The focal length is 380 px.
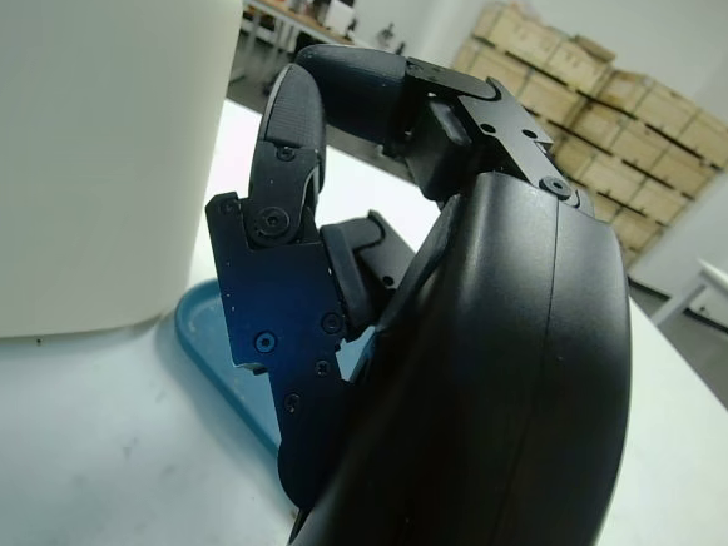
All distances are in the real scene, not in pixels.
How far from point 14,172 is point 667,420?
1.649ft

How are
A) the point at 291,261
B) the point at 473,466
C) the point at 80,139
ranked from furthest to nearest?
1. the point at 80,139
2. the point at 291,261
3. the point at 473,466

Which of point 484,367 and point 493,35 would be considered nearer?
point 484,367

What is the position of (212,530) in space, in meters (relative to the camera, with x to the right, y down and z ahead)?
(-0.058, 0.098, 0.146)

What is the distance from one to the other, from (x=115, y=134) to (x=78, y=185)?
24 mm

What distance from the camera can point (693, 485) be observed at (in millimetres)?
301

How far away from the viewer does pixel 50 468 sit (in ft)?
0.448

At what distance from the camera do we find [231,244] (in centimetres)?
7.5

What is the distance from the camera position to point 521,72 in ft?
7.315

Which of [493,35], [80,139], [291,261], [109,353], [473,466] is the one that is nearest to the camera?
[473,466]

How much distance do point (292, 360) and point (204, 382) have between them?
13.8 centimetres

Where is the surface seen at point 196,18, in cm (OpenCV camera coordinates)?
(-5.8, -8.8, 12.6)

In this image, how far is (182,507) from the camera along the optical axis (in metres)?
0.147

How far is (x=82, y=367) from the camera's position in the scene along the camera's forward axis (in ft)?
0.550

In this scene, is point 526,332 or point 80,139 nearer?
point 526,332

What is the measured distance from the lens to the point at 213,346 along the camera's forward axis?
0.199m

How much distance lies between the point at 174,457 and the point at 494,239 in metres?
0.160

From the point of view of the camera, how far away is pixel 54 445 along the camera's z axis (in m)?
0.143

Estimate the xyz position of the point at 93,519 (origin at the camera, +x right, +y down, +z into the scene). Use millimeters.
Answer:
(-95, 86, 132)

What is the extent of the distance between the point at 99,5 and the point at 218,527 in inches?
7.28

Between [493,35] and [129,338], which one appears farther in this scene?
[493,35]

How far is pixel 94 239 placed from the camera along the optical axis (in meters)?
0.154

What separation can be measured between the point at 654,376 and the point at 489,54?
2.325 meters
